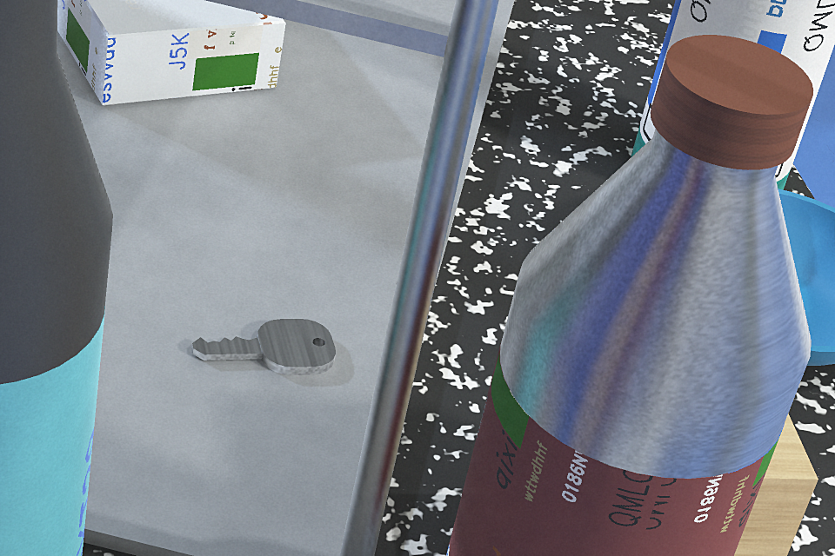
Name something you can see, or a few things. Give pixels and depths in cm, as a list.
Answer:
- key (277, 347): 57.9 cm

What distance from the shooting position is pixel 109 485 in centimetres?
52.3

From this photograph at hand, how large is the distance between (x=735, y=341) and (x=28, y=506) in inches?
6.21

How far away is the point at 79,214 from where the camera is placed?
0.380m

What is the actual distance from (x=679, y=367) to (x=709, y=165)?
4.2cm

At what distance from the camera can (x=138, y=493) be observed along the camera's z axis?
0.522 metres

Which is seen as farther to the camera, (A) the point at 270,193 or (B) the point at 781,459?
(A) the point at 270,193

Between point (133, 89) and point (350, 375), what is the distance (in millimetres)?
162

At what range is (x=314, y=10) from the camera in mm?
406

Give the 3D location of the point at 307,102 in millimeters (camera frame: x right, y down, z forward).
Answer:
(-41, -66, 703)

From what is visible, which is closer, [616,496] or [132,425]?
[616,496]

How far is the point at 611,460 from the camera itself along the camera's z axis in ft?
1.287

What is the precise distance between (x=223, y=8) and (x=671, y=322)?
1.153ft

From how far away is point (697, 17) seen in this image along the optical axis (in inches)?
26.08

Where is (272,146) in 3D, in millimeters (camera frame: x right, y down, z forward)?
(-52, -48, 675)

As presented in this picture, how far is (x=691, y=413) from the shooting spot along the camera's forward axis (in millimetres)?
382

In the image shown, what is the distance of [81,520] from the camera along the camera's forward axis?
438mm

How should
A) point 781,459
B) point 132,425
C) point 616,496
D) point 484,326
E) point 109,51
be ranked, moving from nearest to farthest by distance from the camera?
point 616,496
point 781,459
point 132,425
point 484,326
point 109,51
